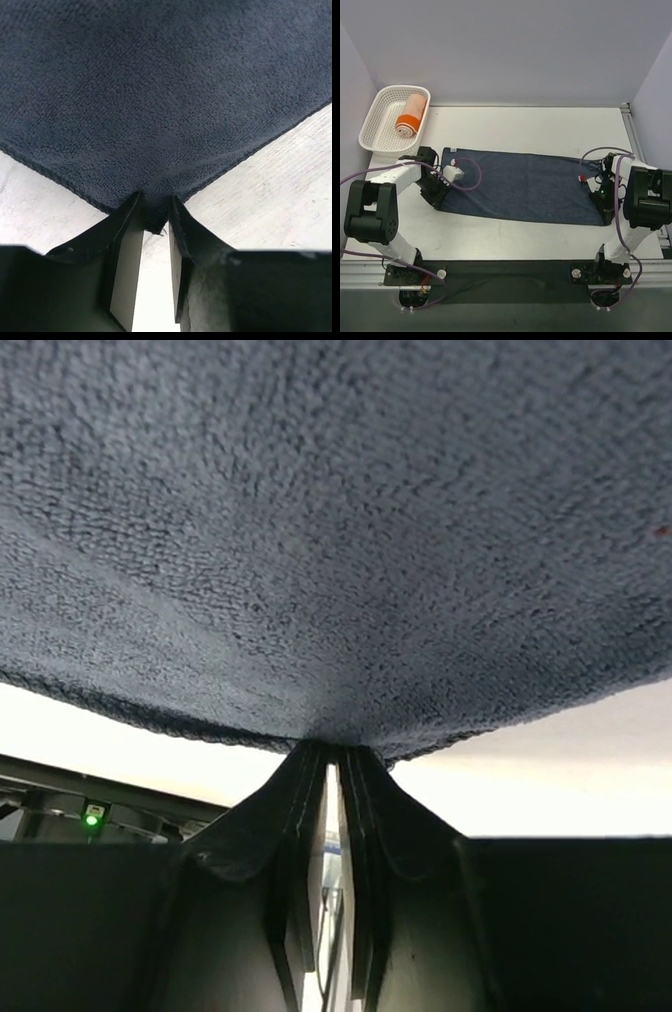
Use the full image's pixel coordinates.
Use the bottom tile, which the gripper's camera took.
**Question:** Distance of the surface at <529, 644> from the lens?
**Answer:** 8.2 cm

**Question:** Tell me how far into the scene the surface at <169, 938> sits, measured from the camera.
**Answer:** 3.6 cm

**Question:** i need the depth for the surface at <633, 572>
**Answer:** 6.8 cm

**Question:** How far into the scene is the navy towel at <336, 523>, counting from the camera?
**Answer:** 6.8 cm

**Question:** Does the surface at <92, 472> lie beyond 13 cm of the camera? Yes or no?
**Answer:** no

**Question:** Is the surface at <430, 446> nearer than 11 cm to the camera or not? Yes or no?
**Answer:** yes

